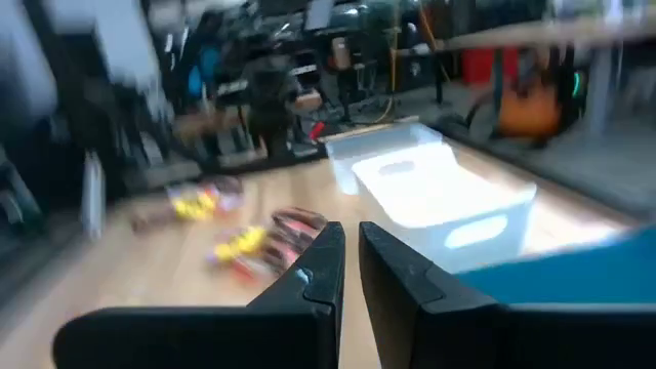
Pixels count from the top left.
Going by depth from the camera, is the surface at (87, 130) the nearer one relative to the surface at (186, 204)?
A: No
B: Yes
A
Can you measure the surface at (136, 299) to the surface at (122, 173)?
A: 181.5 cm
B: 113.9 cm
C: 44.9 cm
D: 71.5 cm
C
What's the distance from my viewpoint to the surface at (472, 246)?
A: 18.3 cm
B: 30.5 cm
B
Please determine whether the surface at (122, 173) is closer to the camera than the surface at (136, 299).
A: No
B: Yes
A
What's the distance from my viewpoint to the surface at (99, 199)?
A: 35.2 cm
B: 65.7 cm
B
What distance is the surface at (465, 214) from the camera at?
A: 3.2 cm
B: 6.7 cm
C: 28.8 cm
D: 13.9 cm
C
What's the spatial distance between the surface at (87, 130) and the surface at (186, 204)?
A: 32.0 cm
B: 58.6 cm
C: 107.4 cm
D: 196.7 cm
A
